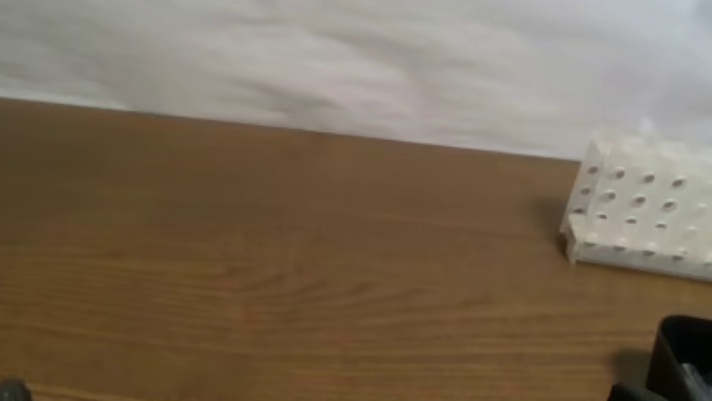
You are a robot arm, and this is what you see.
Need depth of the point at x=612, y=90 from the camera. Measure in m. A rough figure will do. 0.61 m
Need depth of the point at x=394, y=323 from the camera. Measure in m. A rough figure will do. 0.38 m
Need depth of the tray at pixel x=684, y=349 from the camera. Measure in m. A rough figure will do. 0.35 m
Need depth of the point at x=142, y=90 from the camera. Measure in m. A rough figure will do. 0.63 m
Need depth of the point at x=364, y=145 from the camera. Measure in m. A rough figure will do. 0.62 m
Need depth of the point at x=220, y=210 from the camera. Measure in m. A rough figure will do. 0.48 m
